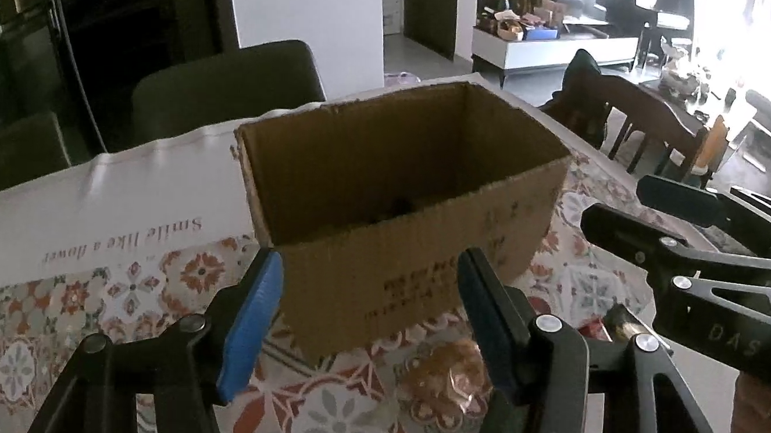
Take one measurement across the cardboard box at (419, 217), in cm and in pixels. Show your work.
True size: about 20.0 cm
Opposite edges: (383, 95), (447, 310)
Apparent size = sqrt((447 - 383)^2 + (310 - 95)^2) = 224 px
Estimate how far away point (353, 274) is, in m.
0.206
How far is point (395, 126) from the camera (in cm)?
33.7
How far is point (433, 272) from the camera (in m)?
0.241
